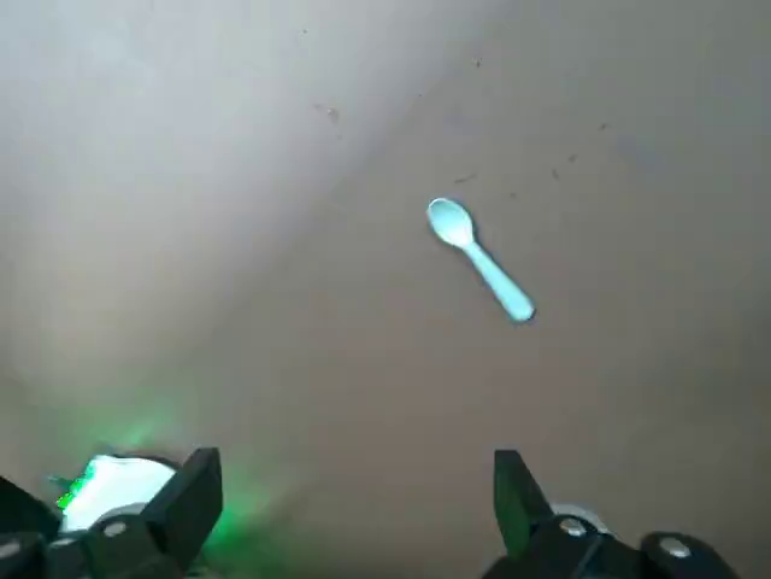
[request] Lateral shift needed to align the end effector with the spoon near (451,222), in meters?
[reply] right by 0.070
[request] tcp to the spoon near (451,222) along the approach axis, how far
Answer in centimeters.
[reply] 31.3
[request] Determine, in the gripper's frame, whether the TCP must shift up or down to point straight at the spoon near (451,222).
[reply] up
